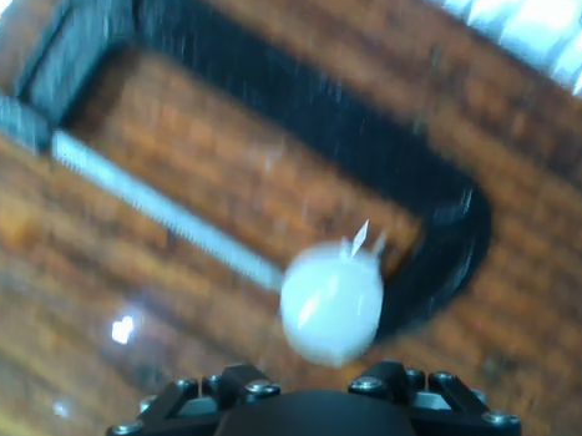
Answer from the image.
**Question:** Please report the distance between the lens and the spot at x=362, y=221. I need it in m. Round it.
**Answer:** 0.35 m, roughly.

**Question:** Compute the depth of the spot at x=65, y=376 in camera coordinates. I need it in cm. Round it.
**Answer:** 39 cm from the camera.

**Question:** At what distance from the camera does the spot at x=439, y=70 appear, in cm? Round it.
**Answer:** Somewhere near 33 cm.

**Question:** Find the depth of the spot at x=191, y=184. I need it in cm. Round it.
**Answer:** Depth: 35 cm.

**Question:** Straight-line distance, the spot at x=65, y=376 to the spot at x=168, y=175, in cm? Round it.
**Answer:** It comes to 16 cm.

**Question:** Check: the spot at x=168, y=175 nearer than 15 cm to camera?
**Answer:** No

